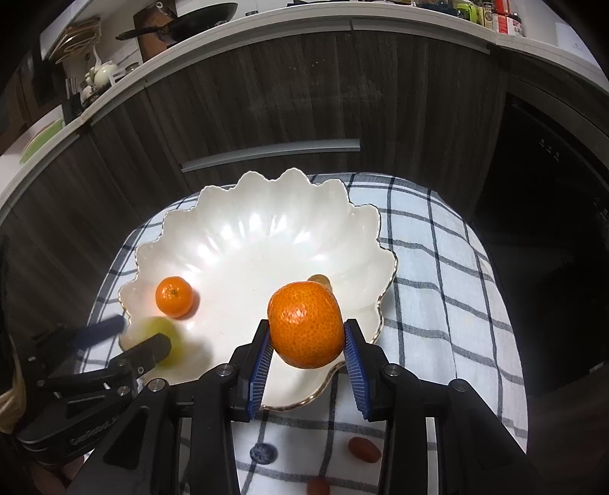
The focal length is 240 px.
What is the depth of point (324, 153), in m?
0.609
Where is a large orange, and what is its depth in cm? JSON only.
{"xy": [305, 320], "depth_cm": 9.7}
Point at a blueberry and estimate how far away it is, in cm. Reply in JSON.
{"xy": [263, 452], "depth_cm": 14.3}
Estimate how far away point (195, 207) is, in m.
0.286
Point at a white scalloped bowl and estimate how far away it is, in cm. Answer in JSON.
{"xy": [252, 238], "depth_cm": 30.3}
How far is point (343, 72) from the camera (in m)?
0.416
